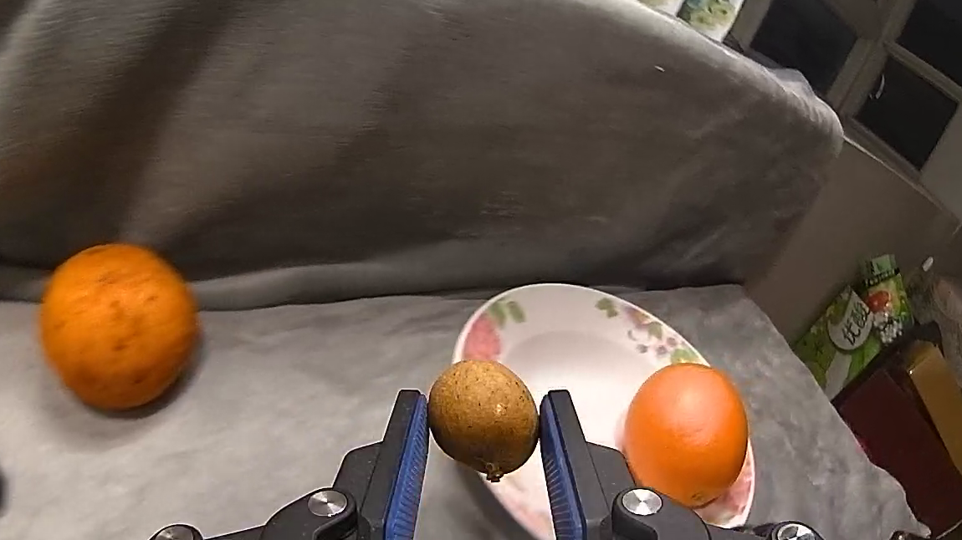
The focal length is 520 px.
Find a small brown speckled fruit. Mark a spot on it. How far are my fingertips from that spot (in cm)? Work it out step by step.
Where the fingertips would meet: at (483, 407), depth ≈ 13.1 cm
Small brown speckled fruit: at (483, 410), depth ≈ 11.5 cm
Forward = object depth − fingertip depth = 11.5 − 13.1 = -1.6 cm
Right of the fingertips ≈ 0.0 cm
Down from the fingertips ≈ -0.4 cm
Distance = √(forward² + right² + down²) = √((-1.6)² + 0.0² + (-0.4)²) = 1.6 cm
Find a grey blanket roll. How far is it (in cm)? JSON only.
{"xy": [212, 58], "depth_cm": 17.7}
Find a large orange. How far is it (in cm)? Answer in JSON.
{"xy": [687, 432], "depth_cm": 21.6}
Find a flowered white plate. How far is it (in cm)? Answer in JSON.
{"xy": [585, 342], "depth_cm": 30.2}
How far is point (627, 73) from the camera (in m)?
0.26
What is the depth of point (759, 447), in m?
0.30
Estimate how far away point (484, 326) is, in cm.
26.1
